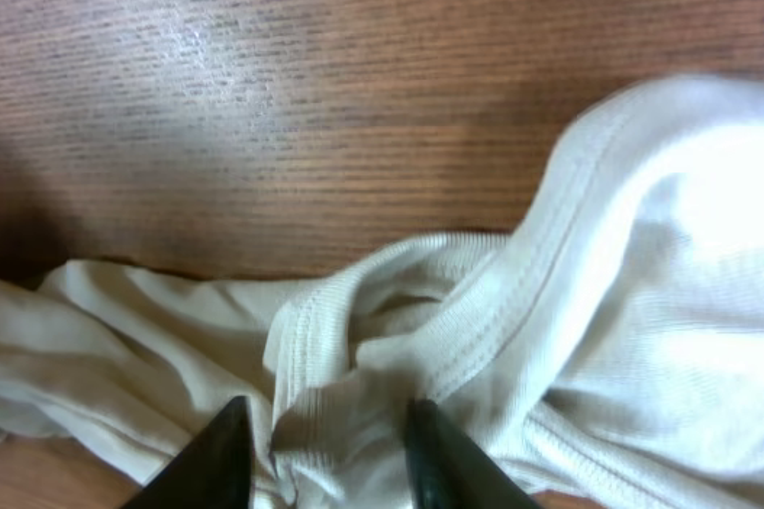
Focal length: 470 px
fingertips—the garment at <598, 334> distance? A rough figure will do. Around 59 millimeters.
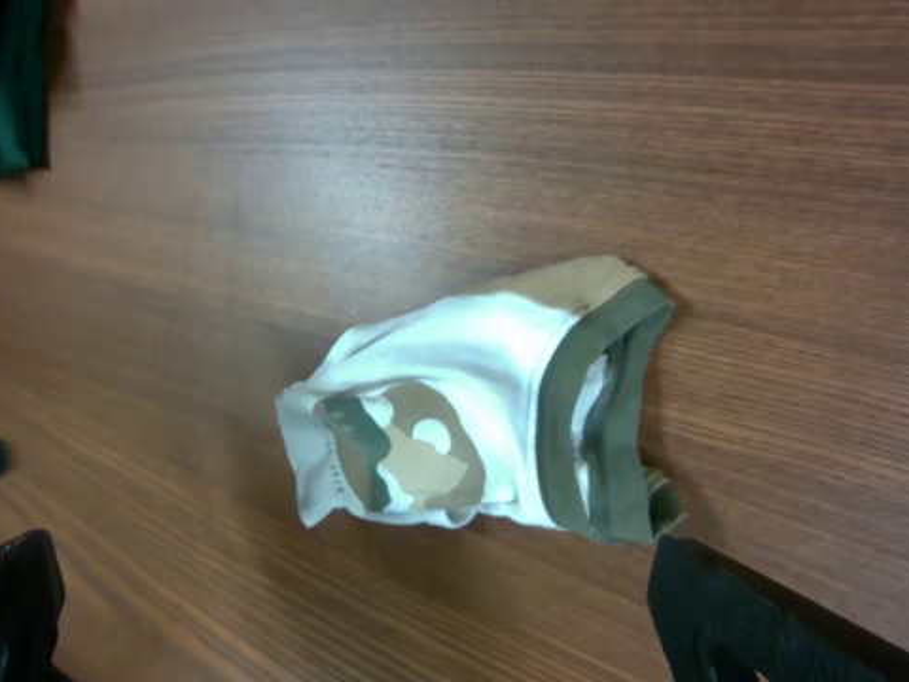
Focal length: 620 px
fingertips—the garment at <461, 417> distance? A rough figure will do. Around 183 millimeters.
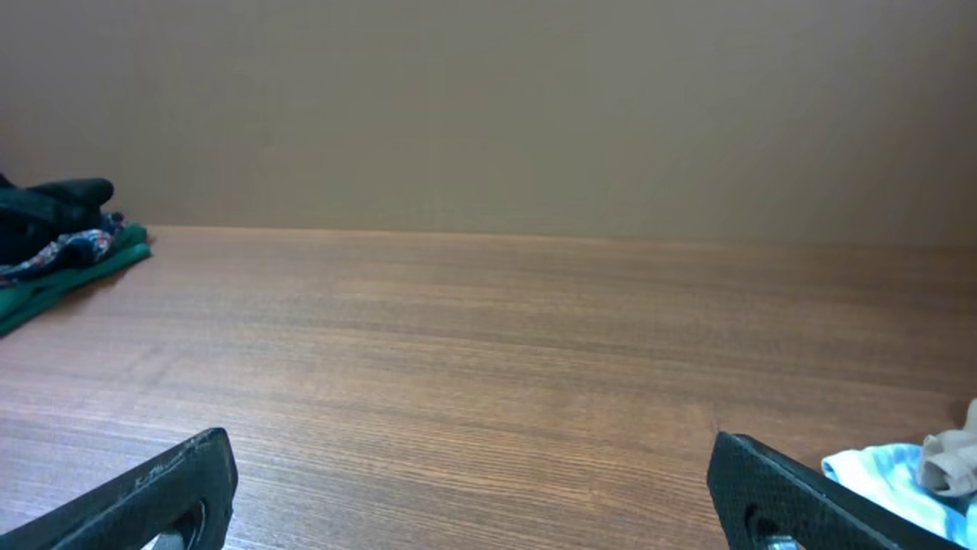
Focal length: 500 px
fingertips—the pale blue garment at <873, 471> distance? A rough figure will do. Around 294 millimeters.
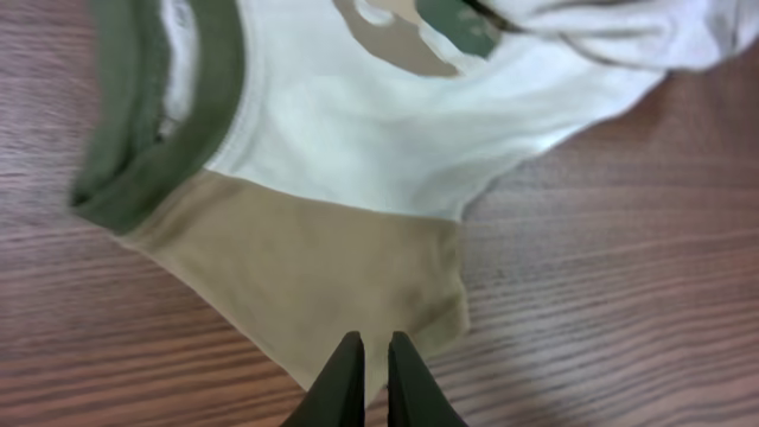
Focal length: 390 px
fingertips—the garment at <314, 122> distance? A rough figure will do. Around 93 millimeters.
